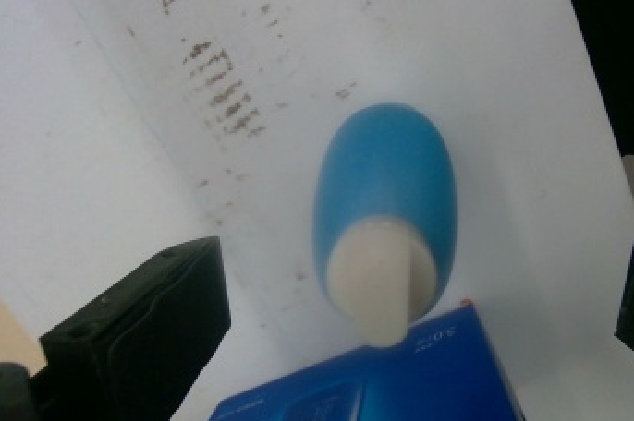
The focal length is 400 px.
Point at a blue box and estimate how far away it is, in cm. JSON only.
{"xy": [416, 392], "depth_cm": 25.7}
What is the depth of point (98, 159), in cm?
30.0
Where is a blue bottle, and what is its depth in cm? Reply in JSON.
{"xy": [385, 224], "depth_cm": 11.8}
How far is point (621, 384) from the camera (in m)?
0.34
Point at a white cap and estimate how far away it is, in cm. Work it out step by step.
Location: (381, 277)
Opposite edges: (345, 231), (418, 317)
Apparent size = √((418 − 345)² + (317 − 231)²) = 113 px
Actual size ≈ 3.3 cm
Depth = focal length × actual size ÷ apparent size = 400 × 3.3 ÷ 113 = 11.7 cm
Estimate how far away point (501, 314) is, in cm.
32.5
